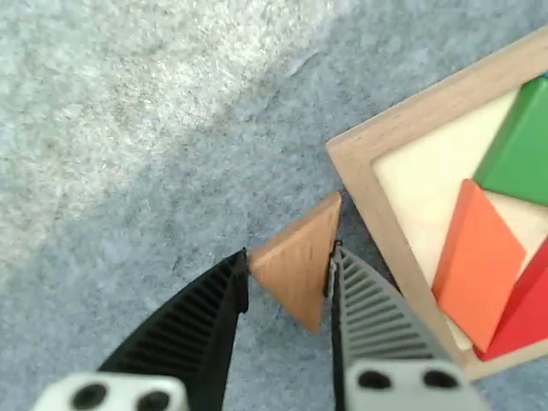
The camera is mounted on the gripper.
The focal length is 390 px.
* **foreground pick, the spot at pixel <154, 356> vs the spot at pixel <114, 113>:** spot at pixel <154, 356>
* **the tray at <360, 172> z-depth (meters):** 0.121
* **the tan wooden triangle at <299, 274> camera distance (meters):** 0.123
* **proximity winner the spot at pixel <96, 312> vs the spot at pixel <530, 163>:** spot at pixel <530, 163>
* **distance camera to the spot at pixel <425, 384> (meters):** 0.073
